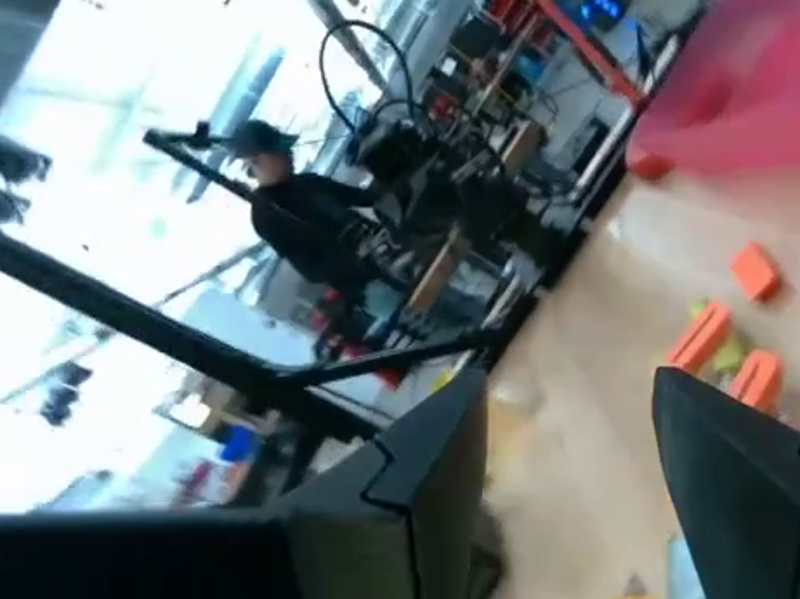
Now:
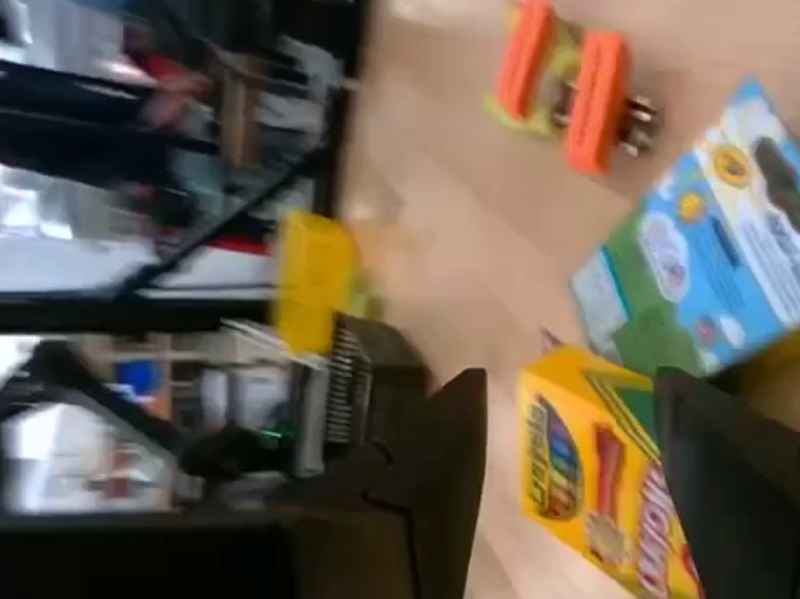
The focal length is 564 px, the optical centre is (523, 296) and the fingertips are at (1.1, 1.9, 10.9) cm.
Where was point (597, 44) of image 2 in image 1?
[757, 360]
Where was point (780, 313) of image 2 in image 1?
out of view
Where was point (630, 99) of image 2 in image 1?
[772, 411]
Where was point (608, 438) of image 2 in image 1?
out of view
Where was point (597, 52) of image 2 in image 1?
[756, 367]
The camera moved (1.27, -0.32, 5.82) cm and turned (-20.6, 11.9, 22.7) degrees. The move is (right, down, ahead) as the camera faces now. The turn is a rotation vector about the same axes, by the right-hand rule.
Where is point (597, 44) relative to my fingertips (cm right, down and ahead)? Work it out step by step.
In image 1: (757, 360)
Lens distortion: small
Without the rotation = (757, 360) rotated by (20.6, -11.9, -22.7) degrees = (605, 88)
Shift in y = 88 - 44 = 44 px
Pixels from centre = 88 - 296 = -208 px
Depth = (focal length * move down - pixels from centre * move ahead) / shift = (564 * (-0.32) - (-208) * 5.82) / 44 = (-180.48 - (-1210.56)) / 44 = 1030.08 / 44 = 23.4 cm
Right of the camera = (x - centre x) * depth / focal length = (597 - 523) * 23.4 / 564 = 3.1 cm
Down from the camera = (y - centre y) * depth / focal length = (44 - 296) * 23.4 / 564 = -10.5 cm
From the fingertips = (right, down, depth) - fingertips = (3.1, -10.5, 23.4) - (1.1, 1.9, 10.9) = (2.0, -12.4, 12.5) cm
Is that point where the fingertips would close? no
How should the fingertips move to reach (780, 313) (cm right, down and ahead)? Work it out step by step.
In image 1: out of view, so can't triangulate
Depth: about 15.7 cm
Right of the camera = (x - centre x) * depth / focal length = (780 - 523) * 15.7 / 564 = 7.2 cm
Down from the camera = (y - centre y) * depth / focal length = (313 - 296) * 15.7 / 564 = 0.5 cm
From the fingertips = (right, down, depth) - fingertips = (7.2, 0.5, 15.7) - (1.1, 1.9, 10.9) = (6.1, -1.4, 4.8) cm
Is that point where the fingertips would close? no
